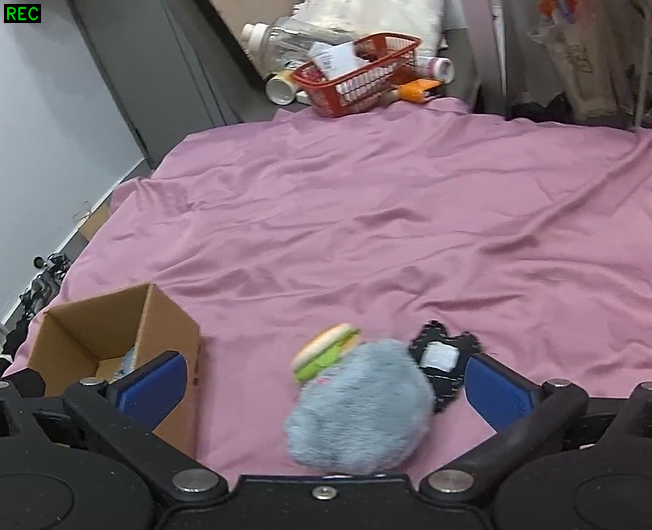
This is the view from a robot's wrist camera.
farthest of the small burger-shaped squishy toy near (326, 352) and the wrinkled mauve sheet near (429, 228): the wrinkled mauve sheet
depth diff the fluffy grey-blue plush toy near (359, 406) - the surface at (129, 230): -327 mm
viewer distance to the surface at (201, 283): 458 mm
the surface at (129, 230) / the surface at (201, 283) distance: 193 mm
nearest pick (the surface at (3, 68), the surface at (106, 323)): the surface at (106, 323)
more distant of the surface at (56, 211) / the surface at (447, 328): the surface at (56, 211)
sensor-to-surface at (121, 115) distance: 1514 mm
